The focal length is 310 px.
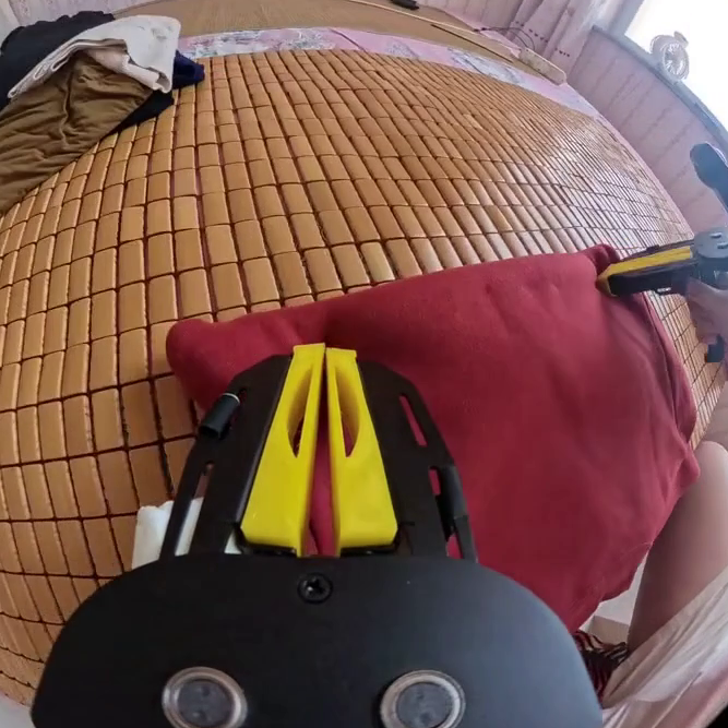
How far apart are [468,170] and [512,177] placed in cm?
7.6

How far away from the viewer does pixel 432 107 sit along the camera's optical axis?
34.9 cm

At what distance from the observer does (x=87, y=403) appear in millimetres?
145

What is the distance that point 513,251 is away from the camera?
0.938ft

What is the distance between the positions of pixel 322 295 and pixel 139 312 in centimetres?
13.1

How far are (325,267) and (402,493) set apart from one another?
185mm

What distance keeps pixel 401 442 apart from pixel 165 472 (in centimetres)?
14.5

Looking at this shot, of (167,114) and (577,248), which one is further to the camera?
(577,248)

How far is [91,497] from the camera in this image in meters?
0.13

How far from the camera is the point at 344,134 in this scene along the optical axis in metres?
0.28

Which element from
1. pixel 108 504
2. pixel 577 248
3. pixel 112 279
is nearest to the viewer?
pixel 108 504

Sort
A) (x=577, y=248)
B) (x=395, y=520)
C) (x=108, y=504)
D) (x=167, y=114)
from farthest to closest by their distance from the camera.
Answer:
1. (x=577, y=248)
2. (x=167, y=114)
3. (x=108, y=504)
4. (x=395, y=520)

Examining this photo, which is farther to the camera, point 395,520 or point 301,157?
point 301,157

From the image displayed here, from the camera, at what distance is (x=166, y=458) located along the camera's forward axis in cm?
15.0

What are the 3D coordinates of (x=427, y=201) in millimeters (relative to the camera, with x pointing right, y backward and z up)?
(67, -278, 160)

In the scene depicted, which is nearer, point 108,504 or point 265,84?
point 108,504

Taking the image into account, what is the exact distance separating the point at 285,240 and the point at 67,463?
0.22 m

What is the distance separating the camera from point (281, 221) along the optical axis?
0.734 ft

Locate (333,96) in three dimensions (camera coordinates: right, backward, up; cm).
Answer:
(-2.9, -30.4, 34.5)

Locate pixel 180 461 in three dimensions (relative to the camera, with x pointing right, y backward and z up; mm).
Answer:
(-104, -152, -58)

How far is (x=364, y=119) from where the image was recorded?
300 mm

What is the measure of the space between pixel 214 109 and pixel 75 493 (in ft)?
1.34

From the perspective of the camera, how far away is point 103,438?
142mm
